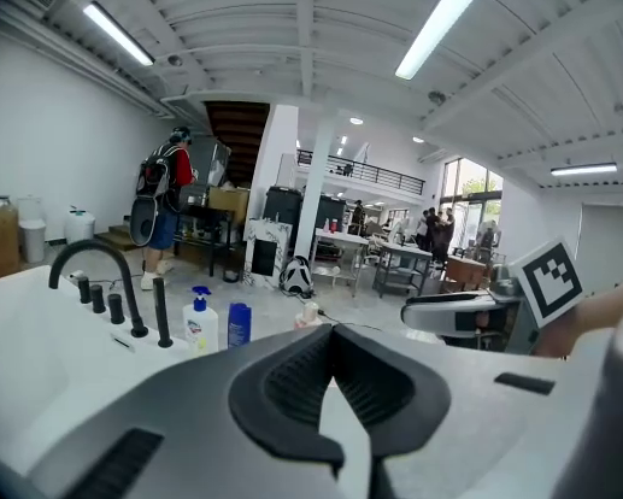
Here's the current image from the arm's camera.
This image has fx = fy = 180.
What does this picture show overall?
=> A wide-angle view over a gripper's dark jaws shows a white basin with a black faucet and some bottles, in a large white workshop-like room with people and tables in the background.
the surface at (294, 297) further from lens than the surface at (225, 200)
=> no
Which of these two is further from the camera: the pink bottle at (307, 315), the surface at (329, 206)?
=> surface at (329, 206)
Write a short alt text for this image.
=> A gripper beside a white basin and bottles in a bright, busy indoor workspace.
